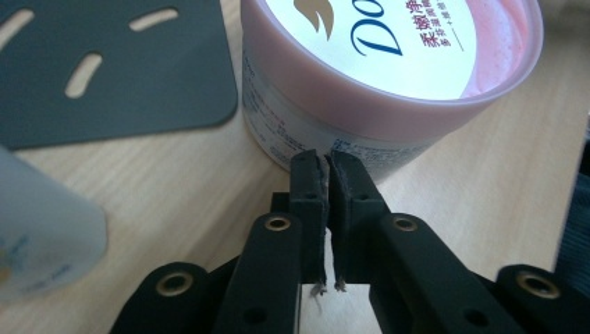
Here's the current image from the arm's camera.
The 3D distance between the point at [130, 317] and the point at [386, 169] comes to 3.3 in.
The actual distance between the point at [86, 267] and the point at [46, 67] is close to 3.7 in.
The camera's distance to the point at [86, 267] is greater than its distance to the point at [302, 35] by 1.4 in.
